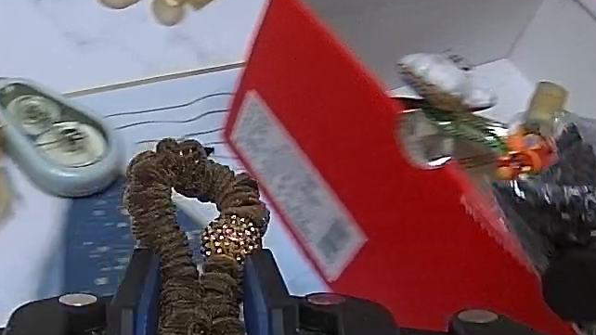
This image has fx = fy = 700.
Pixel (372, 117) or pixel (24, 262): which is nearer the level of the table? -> Pixel (24, 262).
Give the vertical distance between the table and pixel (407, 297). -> 46 millimetres.
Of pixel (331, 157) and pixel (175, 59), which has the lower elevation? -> Pixel (175, 59).
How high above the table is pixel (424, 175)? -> 100 millimetres.
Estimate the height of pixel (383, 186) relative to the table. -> 78 millimetres.
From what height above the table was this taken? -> 282 millimetres.
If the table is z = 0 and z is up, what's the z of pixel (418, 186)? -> 93 millimetres.
